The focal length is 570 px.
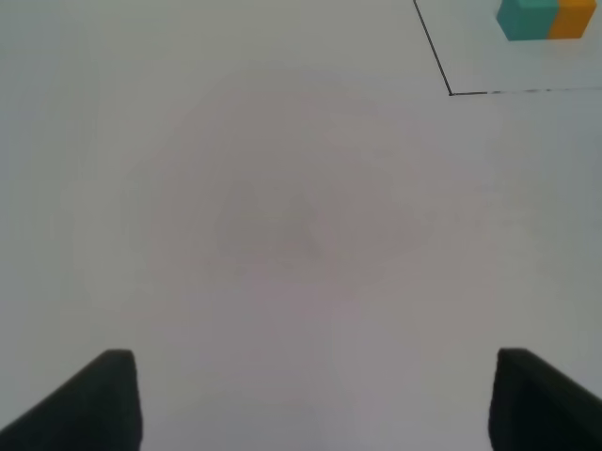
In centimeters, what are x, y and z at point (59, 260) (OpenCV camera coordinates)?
(-16.7, 2.1, 38.9)

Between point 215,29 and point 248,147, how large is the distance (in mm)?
158

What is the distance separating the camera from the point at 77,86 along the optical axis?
49.2cm

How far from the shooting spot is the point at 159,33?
1.770ft

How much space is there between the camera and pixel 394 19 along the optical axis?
568 millimetres

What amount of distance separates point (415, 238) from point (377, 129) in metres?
0.113

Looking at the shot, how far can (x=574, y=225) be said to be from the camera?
42.5 centimetres

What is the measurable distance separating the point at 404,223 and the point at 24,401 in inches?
10.69

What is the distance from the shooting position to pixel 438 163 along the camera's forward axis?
18.03 inches

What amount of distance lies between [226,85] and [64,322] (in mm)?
245

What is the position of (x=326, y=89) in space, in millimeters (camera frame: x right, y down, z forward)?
(18, -123, 504)

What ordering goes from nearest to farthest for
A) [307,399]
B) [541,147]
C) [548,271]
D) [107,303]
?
[307,399] → [107,303] → [548,271] → [541,147]

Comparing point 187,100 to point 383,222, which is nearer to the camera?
point 383,222

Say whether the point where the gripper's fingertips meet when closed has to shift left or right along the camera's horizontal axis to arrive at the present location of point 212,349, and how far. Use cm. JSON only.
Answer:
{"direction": "left", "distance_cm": 6.2}

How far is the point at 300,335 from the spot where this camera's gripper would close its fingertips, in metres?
0.242

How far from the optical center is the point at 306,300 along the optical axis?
37.9 cm

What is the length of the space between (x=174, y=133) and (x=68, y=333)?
0.598 ft

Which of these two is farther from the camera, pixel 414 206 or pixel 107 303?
pixel 414 206

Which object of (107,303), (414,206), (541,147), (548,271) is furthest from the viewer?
(541,147)

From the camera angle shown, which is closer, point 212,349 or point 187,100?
point 212,349

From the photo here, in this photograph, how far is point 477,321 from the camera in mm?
374

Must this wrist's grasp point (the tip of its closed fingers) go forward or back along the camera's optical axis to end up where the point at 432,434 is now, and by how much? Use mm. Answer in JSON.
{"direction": "forward", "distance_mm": 205}

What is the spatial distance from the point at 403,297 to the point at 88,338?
0.203 meters

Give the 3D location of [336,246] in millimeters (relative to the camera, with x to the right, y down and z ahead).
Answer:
(21, 13, 405)

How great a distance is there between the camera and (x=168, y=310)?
1.214 feet

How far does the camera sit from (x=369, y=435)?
32.7 cm

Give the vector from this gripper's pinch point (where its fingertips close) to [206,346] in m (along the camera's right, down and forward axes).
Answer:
(-0.065, 0.043, 0.232)
